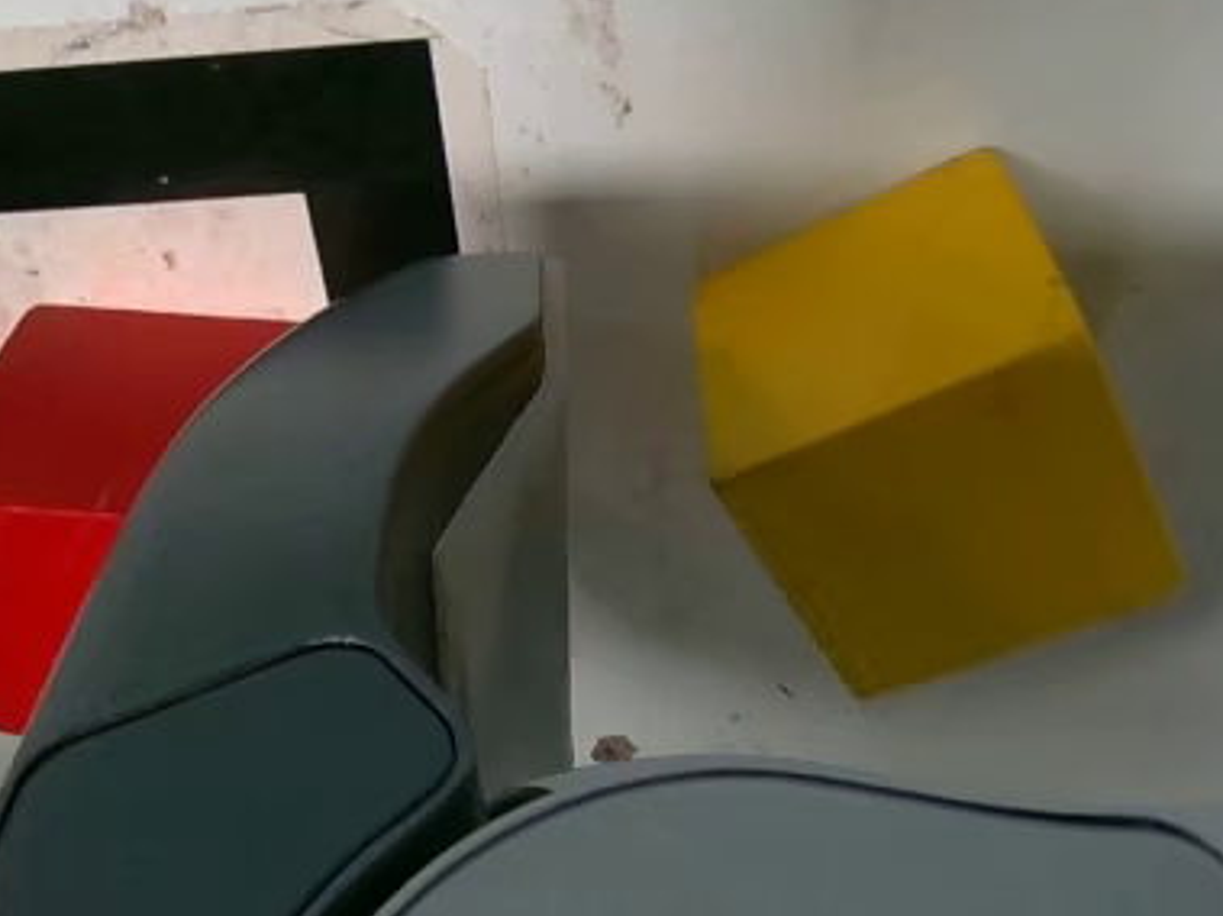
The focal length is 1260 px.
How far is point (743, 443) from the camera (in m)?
0.135
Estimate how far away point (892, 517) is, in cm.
13.5
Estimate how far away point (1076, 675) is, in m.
0.209
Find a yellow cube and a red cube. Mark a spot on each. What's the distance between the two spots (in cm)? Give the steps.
Yellow cube: at (927, 466), depth: about 13.1 cm
Red cube: at (17, 507), depth: about 13.9 cm
Gap in the image plane: about 9.8 cm
Depth gap = 13.9 - 13.1 = 0.8 cm
Total distance = sqrt(gap in the image plane^2 + depth gap^2) = sqrt(9.8^2 + 0.8^2) = 9.8 cm
